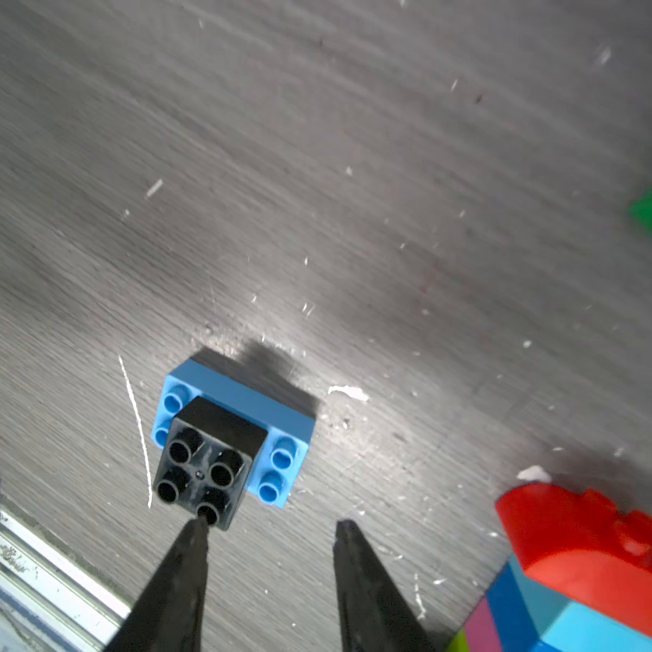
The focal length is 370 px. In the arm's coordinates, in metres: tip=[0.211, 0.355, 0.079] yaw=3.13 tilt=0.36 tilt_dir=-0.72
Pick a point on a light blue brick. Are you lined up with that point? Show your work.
Light blue brick: pixel (574, 628)
Going straight down, the gripper lands at: (320, 426)
Gap right in the image ≈ 0.087 m
Gap up in the image ≈ -0.042 m
Image right, in the arm's axes = (cos(yaw), sin(yaw)) = (cos(3.13), sin(3.13)) = (-1.000, 0.012)
Image up, in the arm's axes = (-sin(yaw), cos(yaw)) = (-0.012, -1.000)
Move = gap right × image right + gap up × image up = 0.087 × (-1.000, 0.012) + (-0.042) × (-0.012, -1.000) = (-0.086, 0.043) m
Goal = tip + move = (0.211, 0.355) + (-0.086, 0.043) = (0.125, 0.398) m
Distance to move = √((-0.086)² + 0.043²) = 0.096 m
Lined up (within 0.02 m)? 0.096 ≥ 0.02, so no
